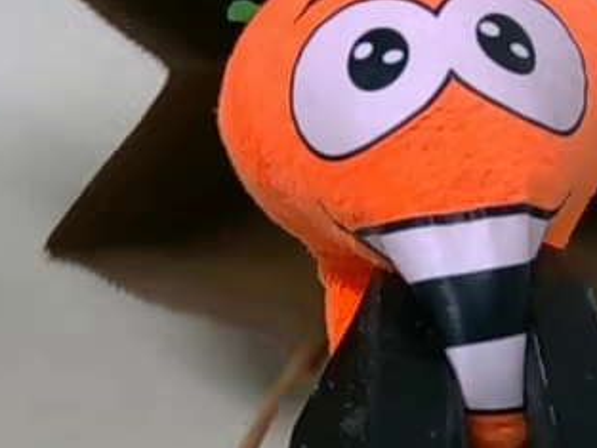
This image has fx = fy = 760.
* **camera-nearest of the spot at pixel 195,386 and the spot at pixel 508,39:** The spot at pixel 508,39.
* **the grinning orange plush carrot near 430,132 distance from viewpoint:** 3.2 inches.
* **the spot at pixel 416,197 depth from viewpoint:** 3.1 inches.
* **the spot at pixel 554,27 z-depth:** 3.6 inches.
* **camera-to-spot at pixel 504,10 distance:** 3.5 inches.
* **est. distance the spot at pixel 195,386 to the spot at pixel 504,10:** 7.3 inches.
* **the spot at pixel 514,101 z distance from camera:** 3.3 inches.
* **the spot at pixel 247,166 camera range:** 4.1 inches.
